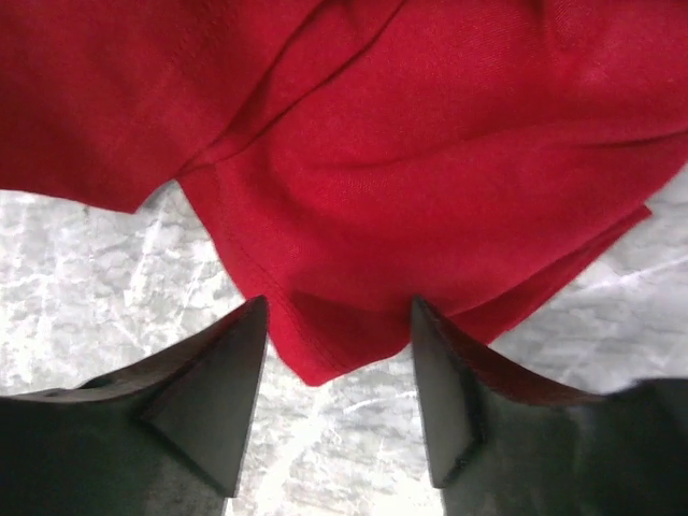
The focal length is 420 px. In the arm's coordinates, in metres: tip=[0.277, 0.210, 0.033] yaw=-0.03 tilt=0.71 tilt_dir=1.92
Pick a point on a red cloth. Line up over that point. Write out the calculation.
Red cloth: pixel (371, 155)
Going straight down, the gripper lands at: (340, 306)
Gap right in the image ≈ 0.010 m
Gap up in the image ≈ 0.053 m
Image right, in the arm's axes = (cos(yaw), sin(yaw)) = (cos(-0.03), sin(-0.03)) = (1.000, -0.030)
Image up, in the arm's axes = (-sin(yaw), cos(yaw)) = (0.030, 1.000)
Move = gap right × image right + gap up × image up = 0.010 × (1.000, -0.030) + 0.053 × (0.030, 1.000) = (0.012, 0.053) m
New position = tip + move = (0.277, 0.210) + (0.012, 0.053) = (0.289, 0.263) m
Distance to move = √(0.012² + 0.053²) = 0.054 m
Lined up before the move (within 0.02 m)? 0.054 ≥ 0.02, so no
